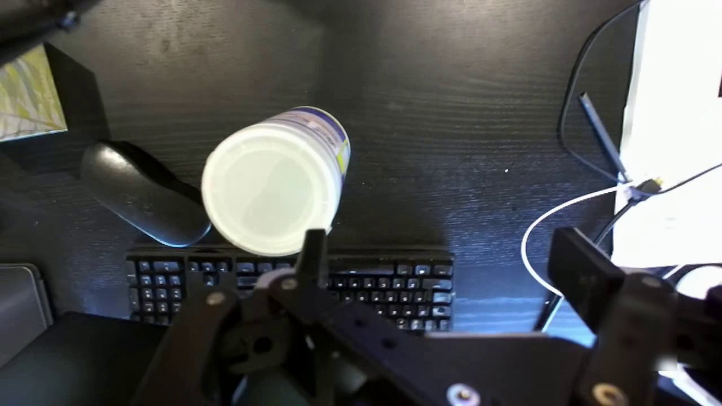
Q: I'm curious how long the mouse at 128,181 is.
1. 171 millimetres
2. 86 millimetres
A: 1
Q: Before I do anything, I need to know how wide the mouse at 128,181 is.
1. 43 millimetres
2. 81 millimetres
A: 2
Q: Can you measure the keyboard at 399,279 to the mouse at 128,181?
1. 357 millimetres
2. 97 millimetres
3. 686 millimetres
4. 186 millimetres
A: 1
